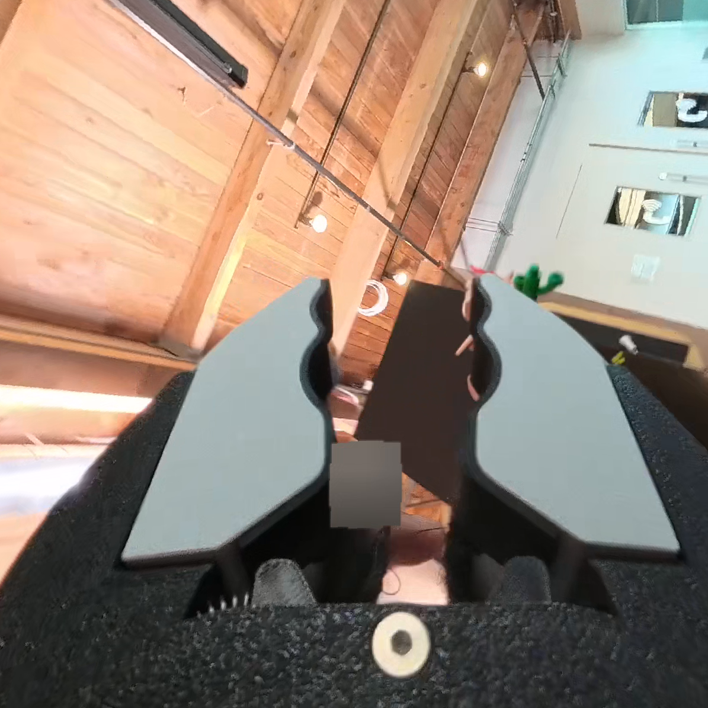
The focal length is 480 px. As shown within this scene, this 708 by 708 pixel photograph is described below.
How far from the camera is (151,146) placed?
2545 millimetres

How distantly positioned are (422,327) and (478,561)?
555mm

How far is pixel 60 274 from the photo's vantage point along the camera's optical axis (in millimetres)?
2461

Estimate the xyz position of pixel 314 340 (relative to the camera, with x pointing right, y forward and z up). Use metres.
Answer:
(-0.008, 0.102, 0.004)

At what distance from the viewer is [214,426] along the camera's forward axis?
85mm

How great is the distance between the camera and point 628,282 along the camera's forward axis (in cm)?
437.5

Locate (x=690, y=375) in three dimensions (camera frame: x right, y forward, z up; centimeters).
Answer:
(28.4, 37.7, -1.6)

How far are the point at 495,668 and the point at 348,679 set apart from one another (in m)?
0.015

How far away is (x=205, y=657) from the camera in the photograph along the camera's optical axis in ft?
0.177

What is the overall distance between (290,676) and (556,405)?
5.6 centimetres

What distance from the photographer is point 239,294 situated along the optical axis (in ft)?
10.840

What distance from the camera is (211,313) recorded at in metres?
2.861

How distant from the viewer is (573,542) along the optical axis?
2.47 inches

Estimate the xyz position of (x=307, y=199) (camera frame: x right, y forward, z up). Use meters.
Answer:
(-0.324, 3.451, 1.156)

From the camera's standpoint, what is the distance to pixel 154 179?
8.617 ft
